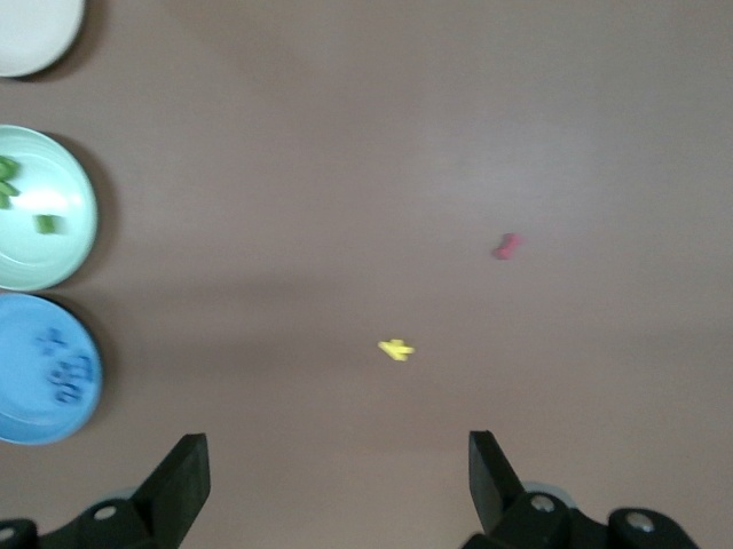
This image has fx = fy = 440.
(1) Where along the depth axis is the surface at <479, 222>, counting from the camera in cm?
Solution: ~53.9 cm
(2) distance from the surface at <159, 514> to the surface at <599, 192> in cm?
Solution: ~55.9 cm
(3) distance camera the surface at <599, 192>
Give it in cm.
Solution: ~53.2 cm
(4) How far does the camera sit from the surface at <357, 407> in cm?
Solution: ~57.8 cm
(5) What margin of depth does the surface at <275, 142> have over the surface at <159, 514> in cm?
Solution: ~41.4 cm
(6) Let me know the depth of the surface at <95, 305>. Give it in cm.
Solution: ~56.4 cm
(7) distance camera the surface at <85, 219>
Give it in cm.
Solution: ~54.0 cm
